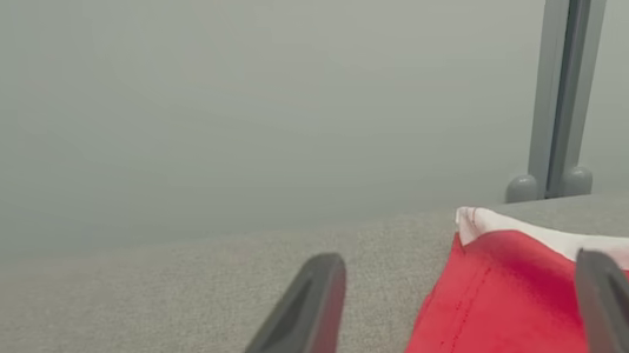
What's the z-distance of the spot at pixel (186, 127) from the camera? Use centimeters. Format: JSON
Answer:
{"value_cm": 63.6}
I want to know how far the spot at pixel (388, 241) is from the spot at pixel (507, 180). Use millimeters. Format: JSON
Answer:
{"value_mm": 379}
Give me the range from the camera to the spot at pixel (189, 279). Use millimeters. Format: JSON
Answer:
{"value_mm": 341}
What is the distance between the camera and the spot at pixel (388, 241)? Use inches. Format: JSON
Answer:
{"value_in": 14.1}
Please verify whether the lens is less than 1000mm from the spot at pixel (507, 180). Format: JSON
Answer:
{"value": true}
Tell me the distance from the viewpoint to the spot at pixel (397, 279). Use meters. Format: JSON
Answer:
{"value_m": 0.313}
